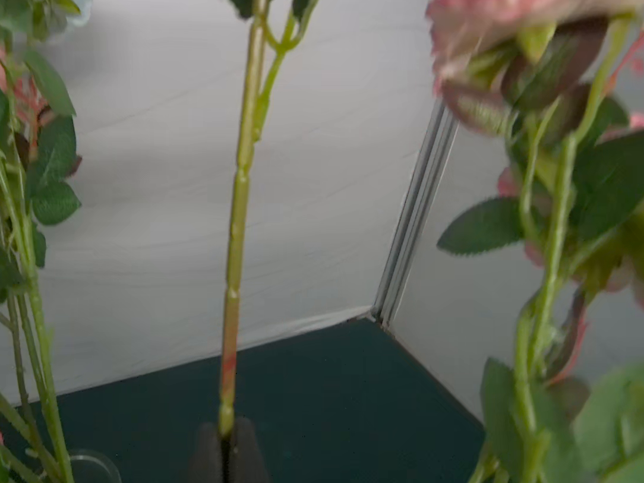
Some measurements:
The surface at x=318, y=377 has a depth from the camera of 65 cm.
A straight line from the surface at x=199, y=54 to the surface at x=376, y=27 would be 25 cm long.
Looking at the surface at x=127, y=315 and the surface at x=199, y=54, what sits nearer the lens is the surface at x=199, y=54.
Between the surface at x=176, y=428 and the surface at x=276, y=246, the nearer to the camera turns out to be the surface at x=176, y=428.
In camera coordinates, the surface at x=376, y=27 has a depth of 56 cm.
